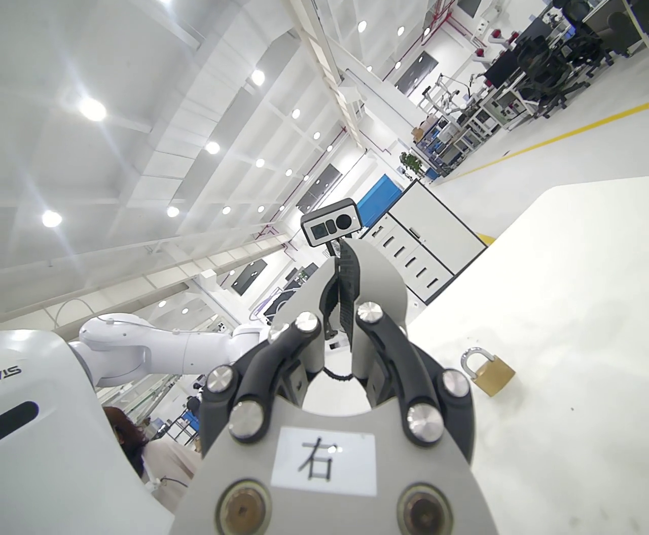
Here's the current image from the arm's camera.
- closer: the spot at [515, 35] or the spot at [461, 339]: The spot at [461, 339].
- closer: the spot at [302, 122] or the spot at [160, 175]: The spot at [160, 175].
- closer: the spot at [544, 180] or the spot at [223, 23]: The spot at [544, 180].
